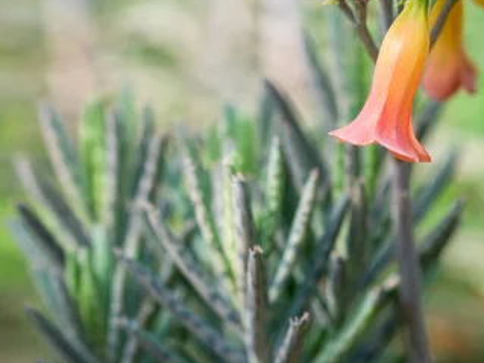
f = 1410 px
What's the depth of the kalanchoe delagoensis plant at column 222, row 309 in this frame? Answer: 296 millimeters
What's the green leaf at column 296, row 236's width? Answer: 3 millimeters
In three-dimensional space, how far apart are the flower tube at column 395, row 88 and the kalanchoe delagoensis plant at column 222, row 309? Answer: 64 millimeters
